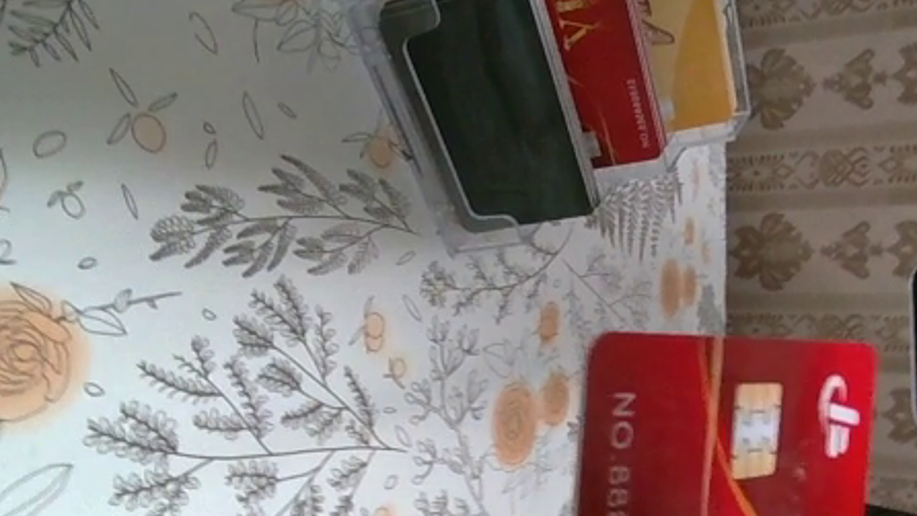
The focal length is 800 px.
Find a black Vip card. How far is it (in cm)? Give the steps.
Location: (496, 105)
Opposite edges: (431, 127), (561, 86)
Span in the image = √((561 − 431)² + (127 − 86)²) = 136 px
Physical span ≈ 4.8 cm
Distance = focal length × physical span ÷ span in the image = 800 × 4.8 ÷ 136 = 28.2 cm
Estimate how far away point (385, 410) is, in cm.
28.8
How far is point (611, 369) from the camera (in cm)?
8.7
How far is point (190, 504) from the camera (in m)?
0.216
